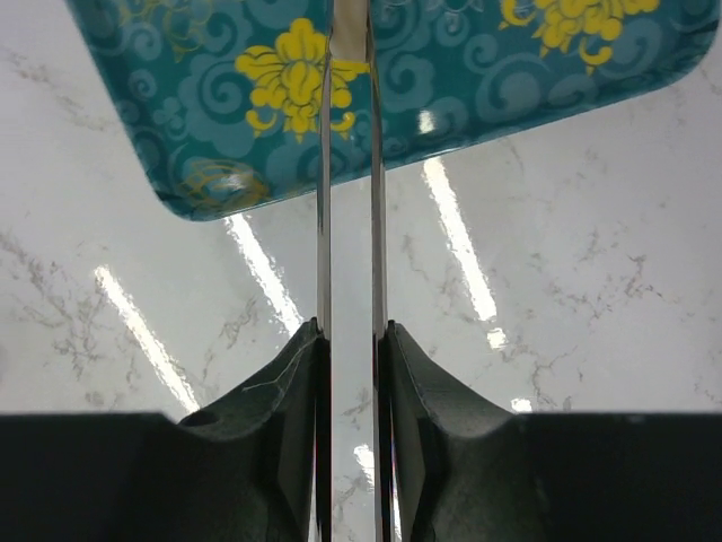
Give the lateral move that would center the gripper on the teal flowered tray located at column 214, row 79. Left: 6.7 centimeters
how far ahead along the gripper direction is the teal flowered tray located at column 214, row 79 12.9 centimeters
